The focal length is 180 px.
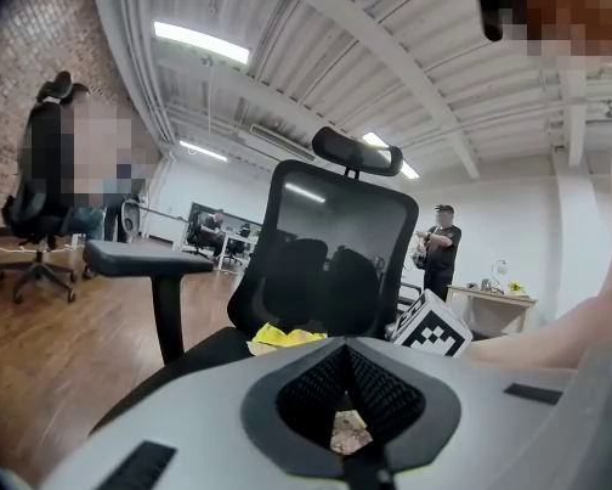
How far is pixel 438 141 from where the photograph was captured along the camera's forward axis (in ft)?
7.888

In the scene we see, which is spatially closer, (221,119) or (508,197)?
(508,197)

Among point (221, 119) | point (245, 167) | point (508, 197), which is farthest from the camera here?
point (245, 167)

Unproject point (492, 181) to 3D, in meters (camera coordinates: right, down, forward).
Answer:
(3.225, -1.160, 2.146)

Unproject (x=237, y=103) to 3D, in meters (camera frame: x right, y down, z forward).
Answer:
(-1.455, -2.748, 3.123)

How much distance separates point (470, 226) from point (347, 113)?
2.946 m

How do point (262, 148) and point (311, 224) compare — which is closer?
point (311, 224)

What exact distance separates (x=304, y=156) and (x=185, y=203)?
3.240 meters

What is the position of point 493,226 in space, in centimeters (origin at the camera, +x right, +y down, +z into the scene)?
(309.7, -31.8, 211.2)

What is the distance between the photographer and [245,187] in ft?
15.615

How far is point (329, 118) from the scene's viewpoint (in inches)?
115.81

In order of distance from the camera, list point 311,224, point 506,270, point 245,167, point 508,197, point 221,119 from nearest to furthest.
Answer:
point 311,224 < point 506,270 < point 508,197 < point 221,119 < point 245,167

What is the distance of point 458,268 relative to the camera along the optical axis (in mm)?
2538

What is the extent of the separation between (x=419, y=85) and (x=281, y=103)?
2145mm

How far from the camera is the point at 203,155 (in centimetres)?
463.4

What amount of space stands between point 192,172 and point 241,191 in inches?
57.59

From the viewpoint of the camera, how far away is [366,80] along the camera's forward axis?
1.918 meters

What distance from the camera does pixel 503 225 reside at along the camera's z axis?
197.4 centimetres

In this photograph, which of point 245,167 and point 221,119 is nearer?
point 221,119

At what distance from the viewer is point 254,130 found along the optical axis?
3.552 meters

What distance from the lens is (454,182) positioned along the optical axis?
9.084 ft

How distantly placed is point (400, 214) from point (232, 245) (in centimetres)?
433.9

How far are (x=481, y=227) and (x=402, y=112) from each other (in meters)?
2.362
